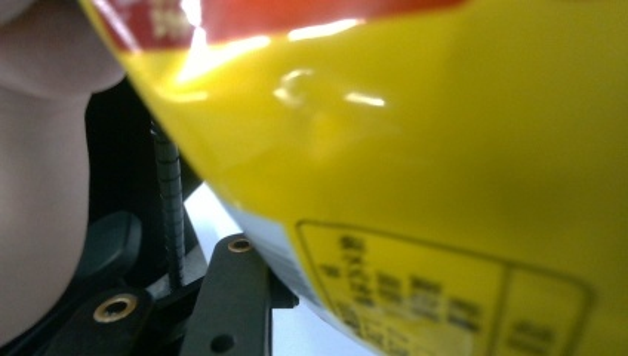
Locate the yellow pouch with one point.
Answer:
(413,162)

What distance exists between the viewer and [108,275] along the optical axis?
0.901 feet

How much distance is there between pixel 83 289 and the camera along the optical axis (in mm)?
267

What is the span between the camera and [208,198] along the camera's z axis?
1.337 feet

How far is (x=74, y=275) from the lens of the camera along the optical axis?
268 mm
